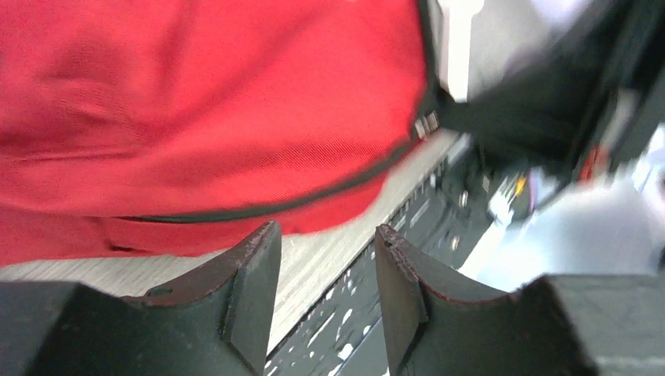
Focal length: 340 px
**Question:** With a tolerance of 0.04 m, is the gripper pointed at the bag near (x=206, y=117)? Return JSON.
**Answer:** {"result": false}

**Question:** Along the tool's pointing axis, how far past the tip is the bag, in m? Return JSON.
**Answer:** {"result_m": 0.064}

